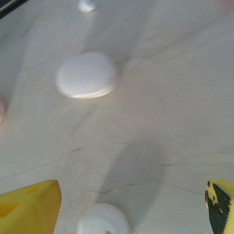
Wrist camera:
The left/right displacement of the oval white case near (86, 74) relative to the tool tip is 0.042 metres left.
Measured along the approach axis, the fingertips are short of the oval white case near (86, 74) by 0.111 metres.
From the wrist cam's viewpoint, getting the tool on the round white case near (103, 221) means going down.
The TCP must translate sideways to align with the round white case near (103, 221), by 0.025 metres left.
